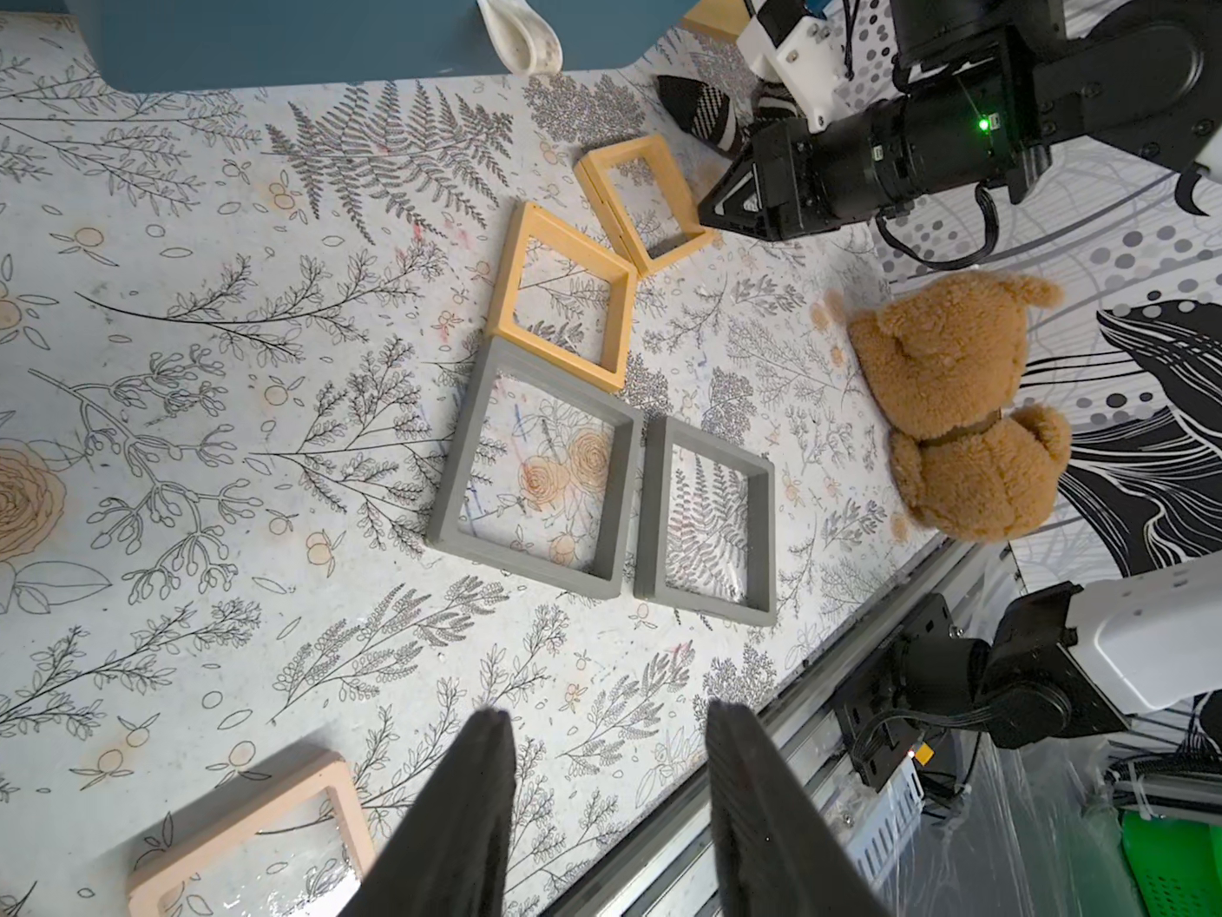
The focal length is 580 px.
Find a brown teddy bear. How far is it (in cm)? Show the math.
Location: (941, 346)
Edge pixels: (953, 274), (970, 540)
Span in the image = sqrt((970 - 953)**2 + (540 - 274)**2) = 267 px
True span ~ 24.6 cm
Distance = focal length * true span / span in the image = 580 * 24.6 / 267 = 53.4 cm
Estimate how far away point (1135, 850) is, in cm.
71.3
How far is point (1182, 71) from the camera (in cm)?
26.7
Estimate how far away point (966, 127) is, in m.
0.326
